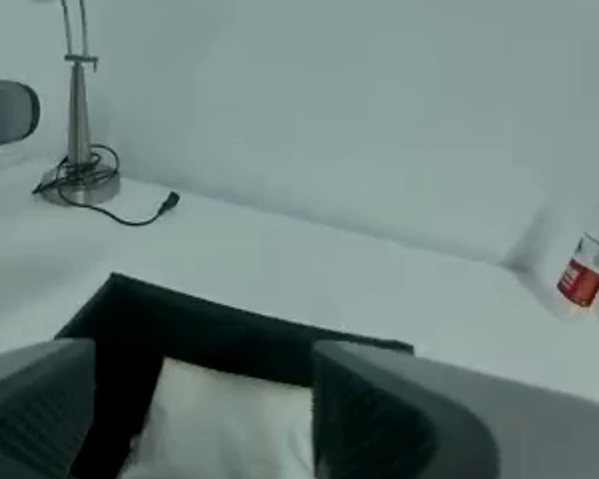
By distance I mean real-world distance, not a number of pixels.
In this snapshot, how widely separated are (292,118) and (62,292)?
1.382 feet

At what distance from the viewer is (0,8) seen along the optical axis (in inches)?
12.01

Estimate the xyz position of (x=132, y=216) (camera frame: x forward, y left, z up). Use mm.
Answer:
(420, 256, 31)

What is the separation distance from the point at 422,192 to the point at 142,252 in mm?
437

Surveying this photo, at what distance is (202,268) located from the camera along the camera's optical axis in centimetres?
36.0

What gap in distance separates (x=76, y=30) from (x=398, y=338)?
31.64 inches

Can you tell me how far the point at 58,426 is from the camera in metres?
0.06

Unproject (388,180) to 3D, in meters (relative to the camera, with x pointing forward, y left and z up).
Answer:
(0.506, -0.146, 0.092)

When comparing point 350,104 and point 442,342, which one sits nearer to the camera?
point 442,342

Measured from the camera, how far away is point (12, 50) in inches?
14.74

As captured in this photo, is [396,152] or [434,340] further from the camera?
[396,152]

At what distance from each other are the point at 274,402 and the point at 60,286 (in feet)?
0.85

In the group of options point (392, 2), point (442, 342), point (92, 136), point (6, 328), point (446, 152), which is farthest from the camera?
point (92, 136)

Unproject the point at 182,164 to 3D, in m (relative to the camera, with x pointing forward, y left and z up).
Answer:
(0.540, 0.220, 0.145)

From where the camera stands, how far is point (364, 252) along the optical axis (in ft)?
1.57

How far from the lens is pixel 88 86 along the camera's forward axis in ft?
1.59

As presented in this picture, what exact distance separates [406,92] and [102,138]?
23.69 inches

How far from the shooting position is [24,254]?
276 mm

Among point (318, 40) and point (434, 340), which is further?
point (318, 40)

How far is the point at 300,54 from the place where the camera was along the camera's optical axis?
1.423 feet

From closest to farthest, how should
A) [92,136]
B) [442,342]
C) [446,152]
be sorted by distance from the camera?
[442,342] < [446,152] < [92,136]

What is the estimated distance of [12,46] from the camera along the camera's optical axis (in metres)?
0.37

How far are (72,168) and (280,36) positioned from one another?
422mm
